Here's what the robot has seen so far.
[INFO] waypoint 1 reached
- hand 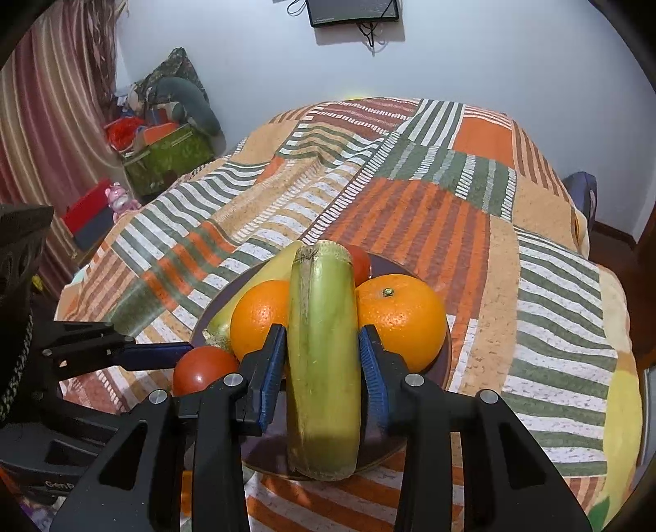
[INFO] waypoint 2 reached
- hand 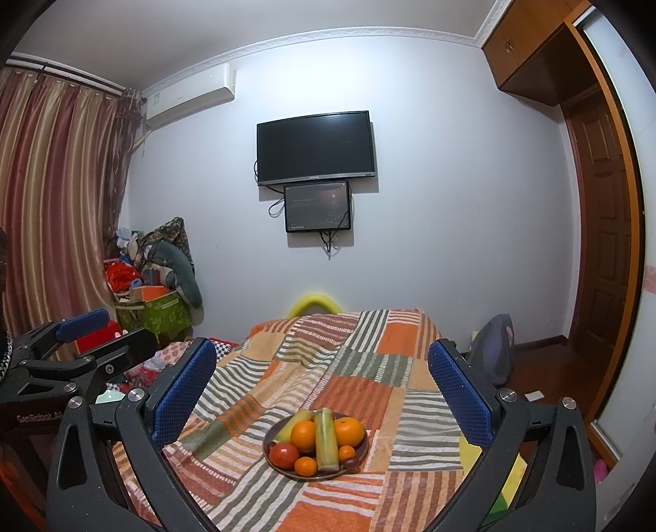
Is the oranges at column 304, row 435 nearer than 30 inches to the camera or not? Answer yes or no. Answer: yes
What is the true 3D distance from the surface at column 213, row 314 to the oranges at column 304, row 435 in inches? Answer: 63.1 inches
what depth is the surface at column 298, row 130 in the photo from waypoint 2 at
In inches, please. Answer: 55.0 inches
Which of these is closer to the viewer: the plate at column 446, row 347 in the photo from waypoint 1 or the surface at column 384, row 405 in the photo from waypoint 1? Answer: the surface at column 384, row 405 in the photo from waypoint 1
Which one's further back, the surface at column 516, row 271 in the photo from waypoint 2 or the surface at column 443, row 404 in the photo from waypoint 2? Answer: the surface at column 516, row 271 in the photo from waypoint 2
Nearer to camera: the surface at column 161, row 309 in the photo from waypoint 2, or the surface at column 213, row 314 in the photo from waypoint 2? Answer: the surface at column 161, row 309 in the photo from waypoint 2
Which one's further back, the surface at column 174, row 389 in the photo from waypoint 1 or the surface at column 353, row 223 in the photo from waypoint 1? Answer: the surface at column 353, row 223 in the photo from waypoint 1
